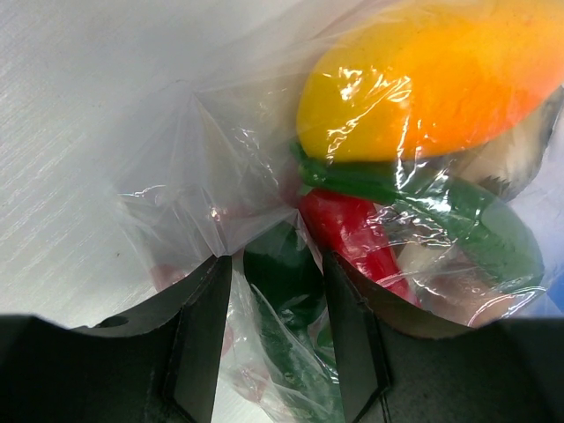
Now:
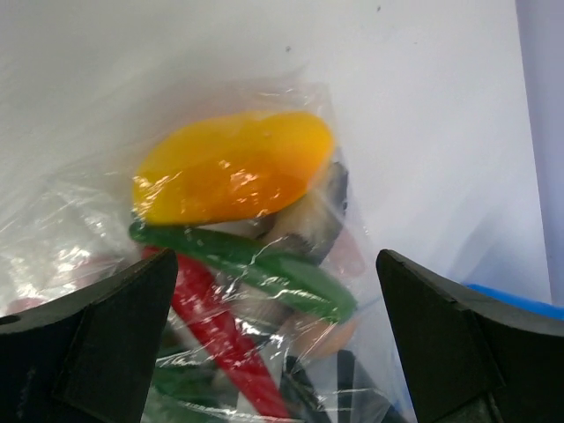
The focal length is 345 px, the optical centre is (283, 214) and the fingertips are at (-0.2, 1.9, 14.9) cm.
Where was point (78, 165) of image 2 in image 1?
[220, 79]
